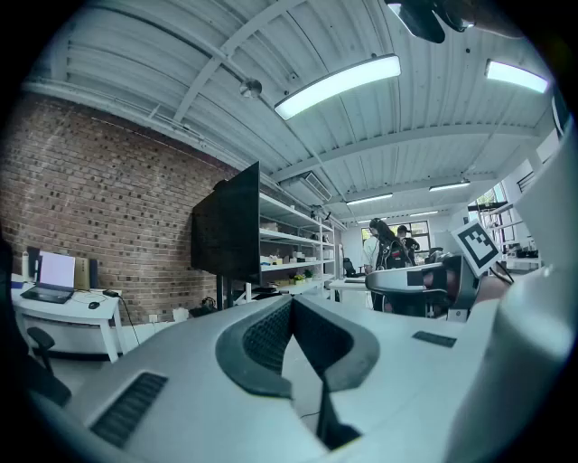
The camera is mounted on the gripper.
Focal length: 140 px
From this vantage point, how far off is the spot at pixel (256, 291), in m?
1.79
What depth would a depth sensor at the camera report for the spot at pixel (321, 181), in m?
3.13
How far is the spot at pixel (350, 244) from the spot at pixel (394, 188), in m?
3.34
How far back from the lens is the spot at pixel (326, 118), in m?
1.51
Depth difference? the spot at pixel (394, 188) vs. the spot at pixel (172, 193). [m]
1.78
